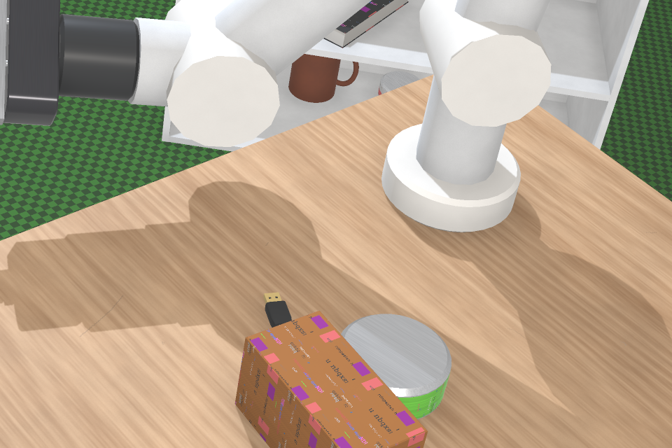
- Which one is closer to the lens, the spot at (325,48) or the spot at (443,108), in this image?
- The spot at (443,108)
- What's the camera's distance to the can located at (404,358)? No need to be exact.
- Approx. 1114 millimetres
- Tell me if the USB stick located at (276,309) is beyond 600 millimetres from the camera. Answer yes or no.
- Yes
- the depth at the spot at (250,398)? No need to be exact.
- Approx. 1078 millimetres
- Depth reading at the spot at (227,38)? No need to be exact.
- Approx. 1194 millimetres
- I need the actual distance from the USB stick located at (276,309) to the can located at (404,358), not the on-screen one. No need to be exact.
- Approx. 116 millimetres
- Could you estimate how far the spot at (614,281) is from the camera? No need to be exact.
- Approx. 1274 millimetres
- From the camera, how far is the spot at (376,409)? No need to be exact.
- Approx. 1024 millimetres
